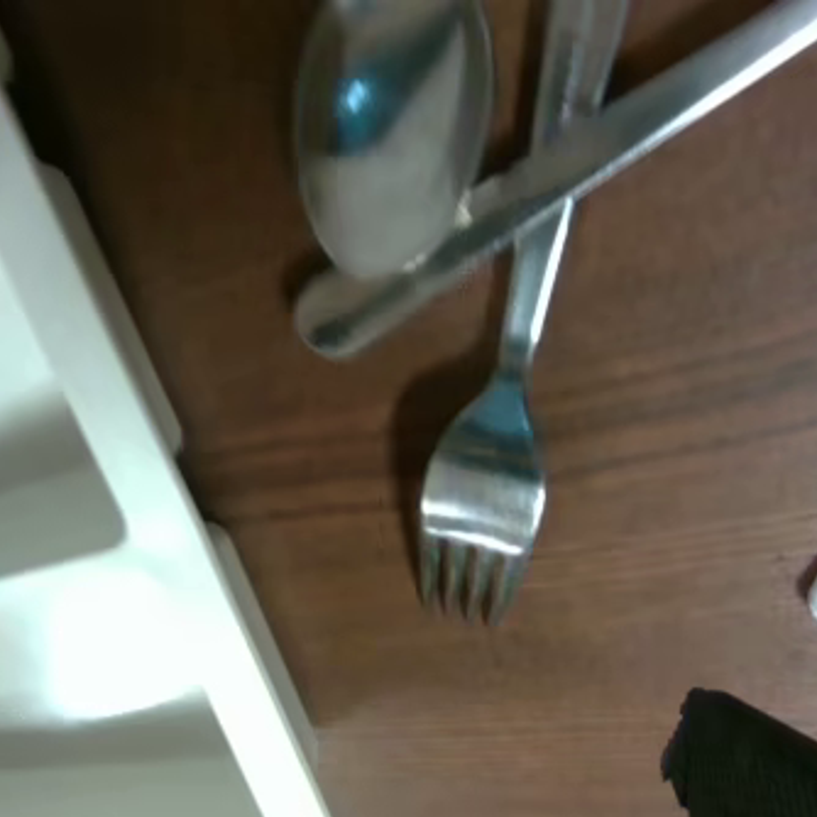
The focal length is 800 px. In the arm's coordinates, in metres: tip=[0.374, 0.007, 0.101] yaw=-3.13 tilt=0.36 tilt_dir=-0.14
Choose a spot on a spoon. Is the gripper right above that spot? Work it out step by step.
Spoon: pixel (392, 101)
Going straight down, the gripper lands at: (448, 435)
Gap right in the image ≈ -0.012 m
Gap up in the image ≈ 0.071 m
Image right, in the arm's axes = (cos(yaw), sin(yaw)) = (cos(-3.13), sin(-3.13)) = (-1.000, -0.012)
Image up, in the arm's axes = (-sin(yaw), cos(yaw)) = (0.012, -1.000)
Move = gap right × image right + gap up × image up = -0.012 × (-1.000, -0.012) + 0.071 × (0.012, -1.000) = (0.013, -0.071) m
Goal = tip + move = (0.374, 0.007) + (0.013, -0.071) = (0.387, -0.064) m
Length of the move = √(0.013² + (-0.071)²) = 0.072 m
Lined up (within 0.02 m)? 0.072 ≥ 0.02, so no
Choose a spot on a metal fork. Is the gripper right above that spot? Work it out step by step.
Metal fork: pixel (480, 505)
Going straight down, the gripper lands at: (448, 435)
Gap right in the image ≈ 0.009 m
Gap up in the image ≈ -0.016 m
Image right, in the arm's axes = (cos(yaw), sin(yaw)) = (cos(-3.13), sin(-3.13)) = (-1.000, -0.012)
Image up, in the arm's axes = (-sin(yaw), cos(yaw)) = (0.012, -1.000)
Move = gap right × image right + gap up × image up = 0.009 × (-1.000, -0.012) + (-0.016) × (0.012, -1.000) = (-0.009, 0.016) m
Goal = tip + move = (0.374, 0.007) + (-0.009, 0.016) = (0.365, 0.023) m
Length of the move = √((-0.009)² + 0.016²) = 0.018 m
Lined up (within 0.02 m)? 0.018 < 0.02, so yes
